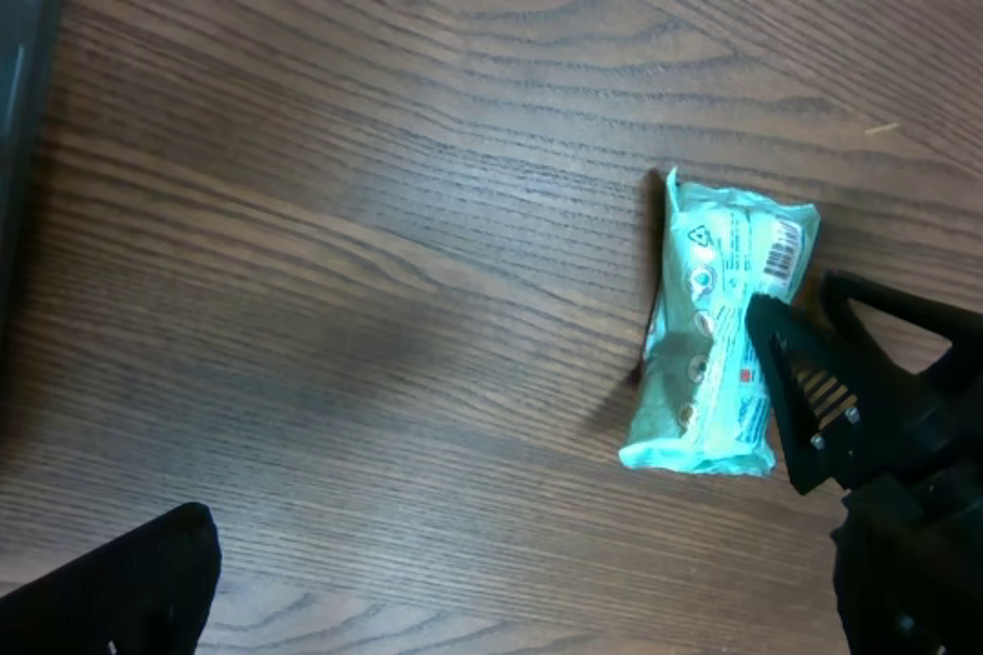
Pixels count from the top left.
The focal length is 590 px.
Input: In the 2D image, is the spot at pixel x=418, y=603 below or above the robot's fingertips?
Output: below
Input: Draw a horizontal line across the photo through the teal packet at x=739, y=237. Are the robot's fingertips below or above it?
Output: below
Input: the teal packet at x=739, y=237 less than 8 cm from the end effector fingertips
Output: no
